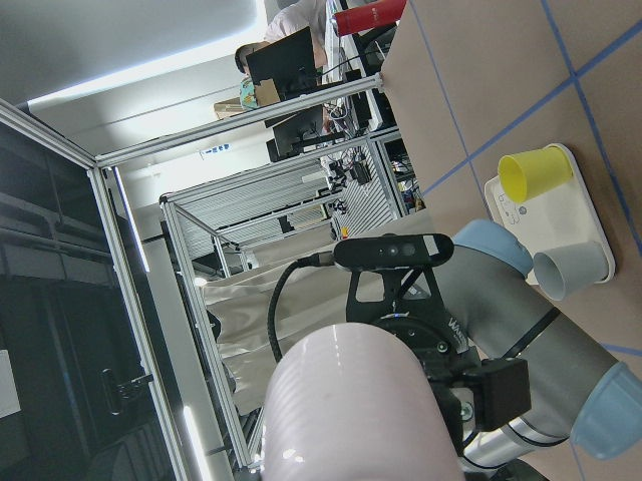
### Depth of the point at (95,161) from the viewer?
A. 2 ft B. 4 ft C. 9 ft
B. 4 ft

### What's the 3D distance the point at (249,64) to the point at (95,161)?
A. 6 ft B. 3 ft
B. 3 ft

### Tell me the distance from the viewpoint to the point at (216,309).
A. 12 ft B. 3 ft C. 6 ft
C. 6 ft

### Length of the straight line joining the point at (123,278) and the point at (291,440)?
A. 3 ft B. 7 ft C. 11 ft D. 4 ft
D. 4 ft

### The point at (603,57) closer than 4 ft to the lens?
A. Yes B. No
A. Yes

